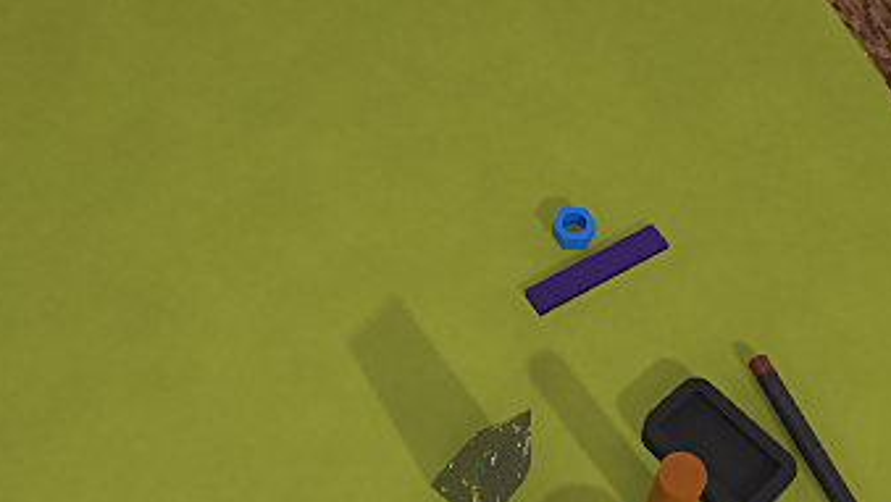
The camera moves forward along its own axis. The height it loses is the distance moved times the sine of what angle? Approximately 56°.
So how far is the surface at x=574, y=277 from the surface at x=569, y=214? Approximately 4.6cm.
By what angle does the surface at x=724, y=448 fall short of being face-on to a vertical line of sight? Approximately 0°.
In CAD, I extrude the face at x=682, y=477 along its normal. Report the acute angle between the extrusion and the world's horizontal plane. Approximately 90°.
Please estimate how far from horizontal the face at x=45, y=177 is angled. Approximately 0°.
